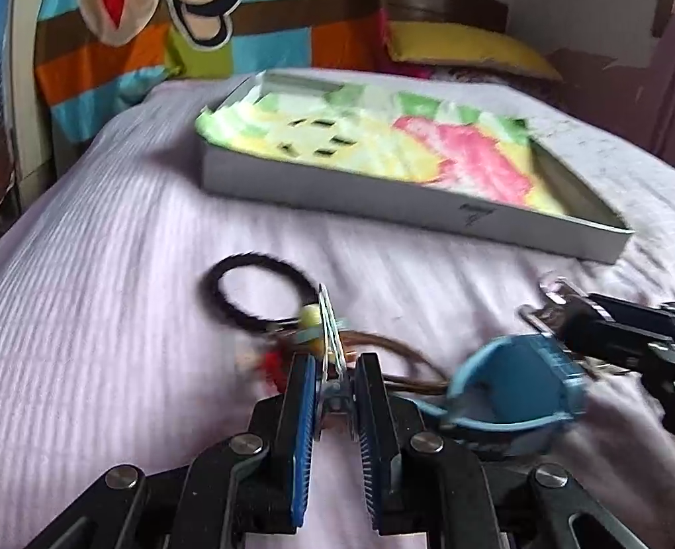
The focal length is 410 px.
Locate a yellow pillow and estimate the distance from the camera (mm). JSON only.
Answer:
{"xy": [466, 55], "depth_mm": 1164}

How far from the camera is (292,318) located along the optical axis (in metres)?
0.175

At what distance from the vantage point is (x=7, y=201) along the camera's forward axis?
3.163 ft

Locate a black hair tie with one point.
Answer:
(261, 292)

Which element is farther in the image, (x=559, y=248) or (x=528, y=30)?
(x=528, y=30)

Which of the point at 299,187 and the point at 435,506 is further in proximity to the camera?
the point at 299,187

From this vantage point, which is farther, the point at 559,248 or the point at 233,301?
the point at 559,248

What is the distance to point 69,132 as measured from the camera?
1075 millimetres

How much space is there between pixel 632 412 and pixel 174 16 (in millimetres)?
1436

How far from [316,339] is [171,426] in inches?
2.43

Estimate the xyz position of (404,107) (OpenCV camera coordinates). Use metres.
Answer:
(0.078, -0.193, 0.441)

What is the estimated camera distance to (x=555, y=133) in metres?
0.521

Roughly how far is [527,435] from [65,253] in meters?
0.212

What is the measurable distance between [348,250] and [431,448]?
167 mm

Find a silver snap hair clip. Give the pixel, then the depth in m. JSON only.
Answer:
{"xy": [329, 330], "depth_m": 0.147}

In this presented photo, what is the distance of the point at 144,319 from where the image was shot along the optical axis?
5.80 inches

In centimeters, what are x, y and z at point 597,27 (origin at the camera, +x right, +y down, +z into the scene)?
(99.2, -92.3, 109.3)

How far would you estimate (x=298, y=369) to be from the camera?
110 millimetres

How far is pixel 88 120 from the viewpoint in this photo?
3.491ft

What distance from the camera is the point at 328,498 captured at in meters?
0.113
